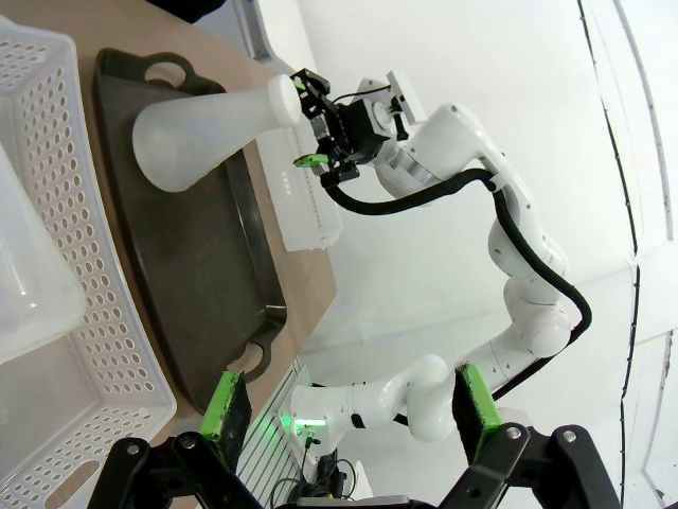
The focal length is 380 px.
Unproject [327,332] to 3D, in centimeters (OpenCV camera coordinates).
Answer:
(-5.5, 37.0, 193.9)

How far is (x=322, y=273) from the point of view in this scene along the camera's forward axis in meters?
0.952

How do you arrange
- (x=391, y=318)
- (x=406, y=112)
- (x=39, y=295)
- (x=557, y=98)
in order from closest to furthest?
(x=39, y=295) < (x=406, y=112) < (x=557, y=98) < (x=391, y=318)

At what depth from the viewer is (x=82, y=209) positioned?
8.57 inches

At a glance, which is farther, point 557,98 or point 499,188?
point 557,98

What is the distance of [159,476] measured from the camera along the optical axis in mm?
84

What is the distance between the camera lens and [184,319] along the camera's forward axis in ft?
1.286

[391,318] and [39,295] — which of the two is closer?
[39,295]

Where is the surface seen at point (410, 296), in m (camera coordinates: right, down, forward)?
(0.351, 0.178, 1.848)

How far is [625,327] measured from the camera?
69.52 inches

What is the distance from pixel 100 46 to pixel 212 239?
281 mm

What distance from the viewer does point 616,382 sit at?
6.185ft

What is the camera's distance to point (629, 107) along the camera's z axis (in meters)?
1.436

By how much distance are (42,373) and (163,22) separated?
476mm

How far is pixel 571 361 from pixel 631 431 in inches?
41.42

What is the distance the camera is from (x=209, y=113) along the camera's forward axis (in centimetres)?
34.2

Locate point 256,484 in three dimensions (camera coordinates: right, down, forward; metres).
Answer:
(-0.172, 0.471, 0.701)

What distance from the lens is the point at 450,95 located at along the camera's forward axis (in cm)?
151.9

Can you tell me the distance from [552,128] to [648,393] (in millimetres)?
1938

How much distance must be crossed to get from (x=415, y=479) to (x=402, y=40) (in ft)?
7.833

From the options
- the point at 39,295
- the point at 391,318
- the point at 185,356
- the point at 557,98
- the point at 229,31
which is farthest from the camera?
the point at 391,318

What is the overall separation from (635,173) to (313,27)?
5.687 feet
